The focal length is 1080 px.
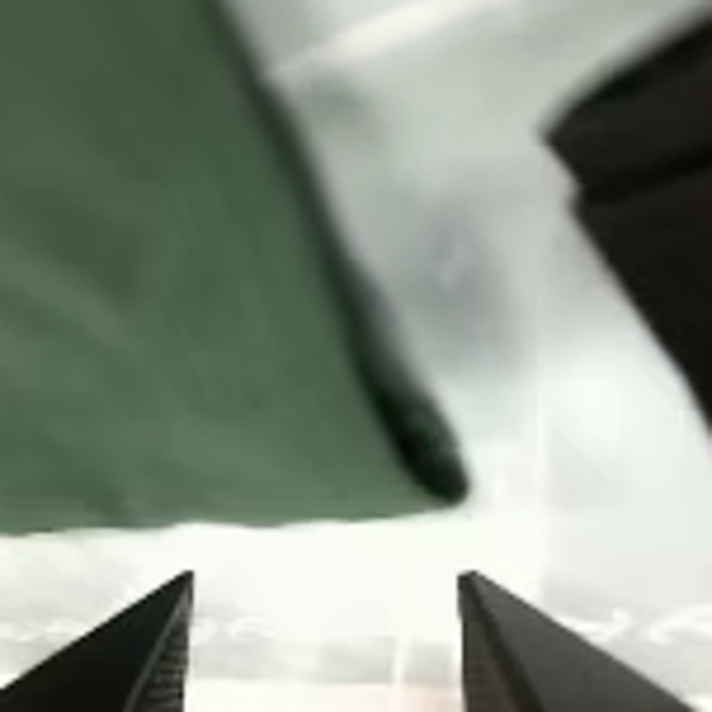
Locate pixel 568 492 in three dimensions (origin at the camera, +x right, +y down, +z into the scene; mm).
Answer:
(41, 27, 212)

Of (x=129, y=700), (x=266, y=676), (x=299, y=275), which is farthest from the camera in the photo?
(x=266, y=676)

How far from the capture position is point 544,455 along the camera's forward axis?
20.8 centimetres

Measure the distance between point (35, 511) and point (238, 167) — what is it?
0.474 feet

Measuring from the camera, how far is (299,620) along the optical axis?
0.911ft

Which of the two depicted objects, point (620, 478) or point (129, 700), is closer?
point (129, 700)

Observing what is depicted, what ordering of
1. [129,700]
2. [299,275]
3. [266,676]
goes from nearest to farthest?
[129,700] → [299,275] → [266,676]

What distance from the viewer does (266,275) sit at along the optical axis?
20.6 centimetres

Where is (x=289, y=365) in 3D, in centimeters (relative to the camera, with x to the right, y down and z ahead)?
(-1.3, 0.2, 21.8)

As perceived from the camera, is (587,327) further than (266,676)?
No

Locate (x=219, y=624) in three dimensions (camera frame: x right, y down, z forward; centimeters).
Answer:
(-3.8, 7.4, 29.5)

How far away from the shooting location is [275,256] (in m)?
0.202

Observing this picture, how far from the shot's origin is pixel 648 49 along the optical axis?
15.4 centimetres

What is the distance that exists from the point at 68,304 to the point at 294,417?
0.182ft

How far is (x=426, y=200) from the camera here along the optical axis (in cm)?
18.2

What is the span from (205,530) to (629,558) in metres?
0.106

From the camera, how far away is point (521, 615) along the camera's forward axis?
0.564ft

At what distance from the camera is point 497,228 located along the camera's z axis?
0.181 meters

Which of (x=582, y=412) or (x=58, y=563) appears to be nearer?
(x=582, y=412)

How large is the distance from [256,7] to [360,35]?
0.058ft

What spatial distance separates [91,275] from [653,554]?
12.7 centimetres

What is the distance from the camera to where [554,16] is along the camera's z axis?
0.511 ft

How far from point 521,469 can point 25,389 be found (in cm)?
12.2
